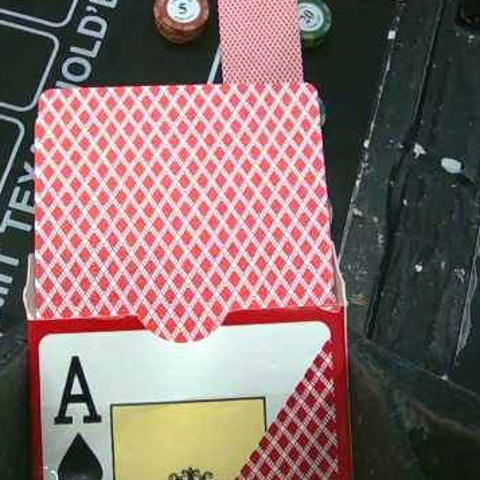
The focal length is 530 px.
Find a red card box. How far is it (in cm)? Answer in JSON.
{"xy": [184, 217], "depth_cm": 11.2}
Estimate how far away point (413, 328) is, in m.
0.389
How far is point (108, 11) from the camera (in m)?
0.431
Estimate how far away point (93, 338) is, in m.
0.105
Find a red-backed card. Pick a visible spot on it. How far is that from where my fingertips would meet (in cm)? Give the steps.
Where the fingertips would meet: at (190, 320), depth: about 14.9 cm
Red-backed card: at (258, 22), depth: about 42.2 cm
Ahead = object depth - fingertip depth = 42.2 - 14.9 = 27.3 cm
Right of the fingertips: about 5.2 cm
Down from the fingertips: about -20.6 cm
Straight-line distance = sqrt(ahead^2 + right^2 + down^2) = sqrt(27.3^2 + 5.2^2 + (-20.6)^2) = 34.6 cm
